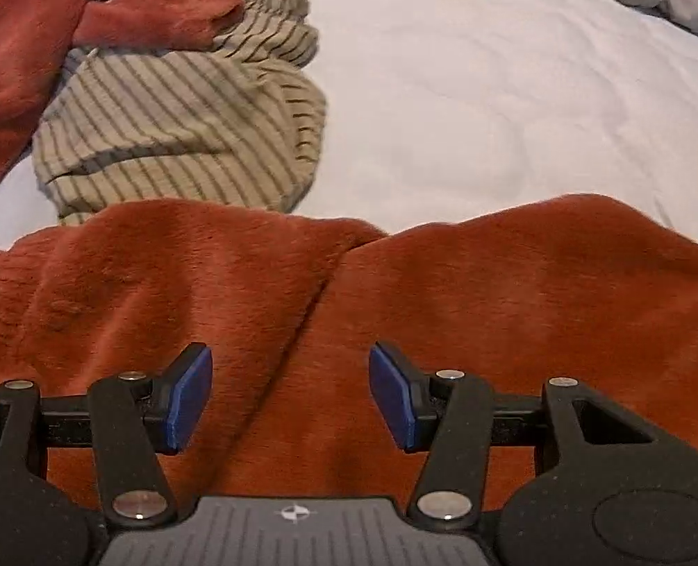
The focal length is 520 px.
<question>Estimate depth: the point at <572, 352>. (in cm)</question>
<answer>23.8 centimeters</answer>
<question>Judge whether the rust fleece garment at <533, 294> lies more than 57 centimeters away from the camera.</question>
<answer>no</answer>
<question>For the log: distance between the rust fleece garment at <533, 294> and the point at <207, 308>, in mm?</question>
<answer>156 millimeters</answer>
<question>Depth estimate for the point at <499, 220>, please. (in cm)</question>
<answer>25.3 centimeters</answer>
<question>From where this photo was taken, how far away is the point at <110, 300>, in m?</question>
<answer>0.213 meters</answer>
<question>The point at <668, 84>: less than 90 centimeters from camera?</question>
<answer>yes</answer>
